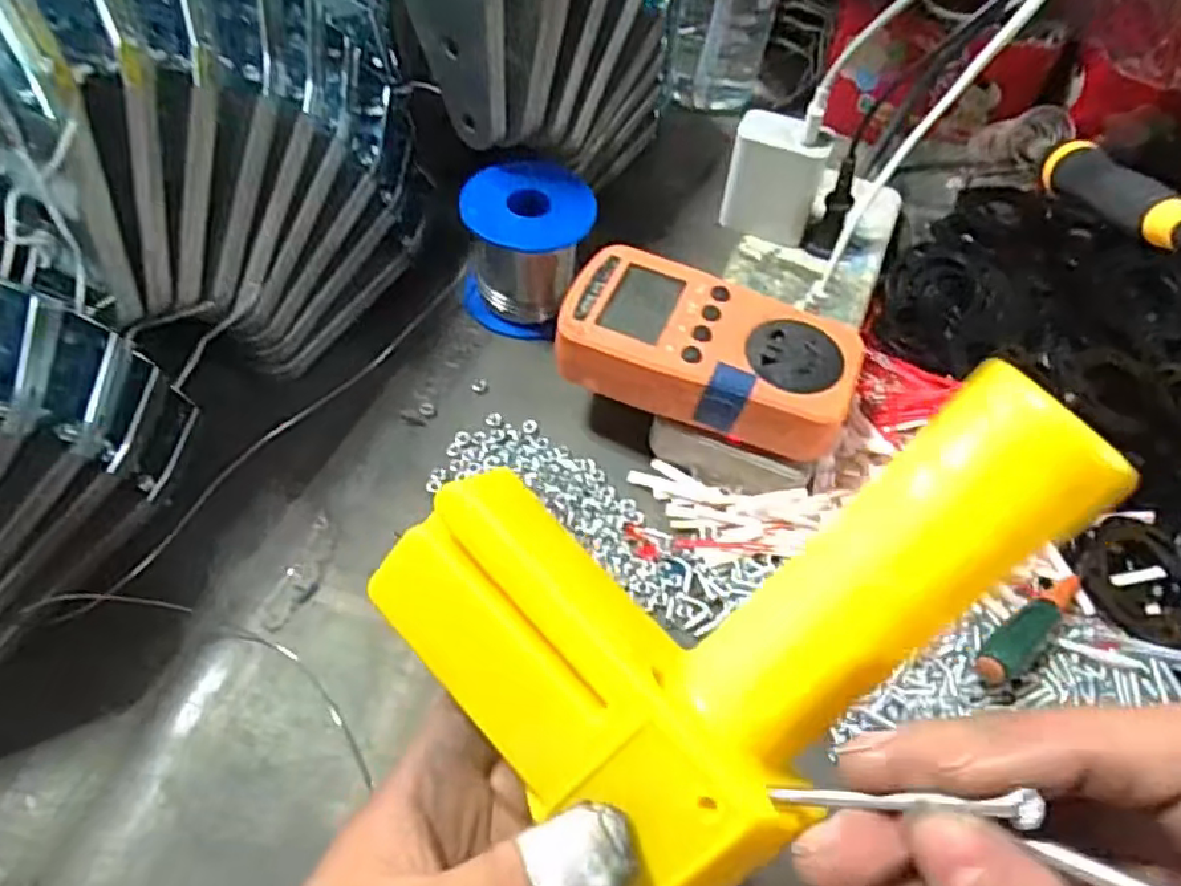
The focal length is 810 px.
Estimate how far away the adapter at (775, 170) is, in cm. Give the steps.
Edge pixels: (789, 115), (755, 237)
Physical size ≈ 6.7 cm
Apparent size = sqrt((789 - 755)^2 + (237 - 115)^2) = 127 px
Distance = focal length * physical size / apparent size = 810 * 6.7 / 127 = 42.7 cm
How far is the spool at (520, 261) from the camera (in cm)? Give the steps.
Edge pixels: (528, 161), (528, 339)
Physical size ≈ 9.3 cm
Apparent size = 339 - 161 = 178 px
Distance = focal length * physical size / apparent size = 810 * 9.3 / 178 = 42.3 cm
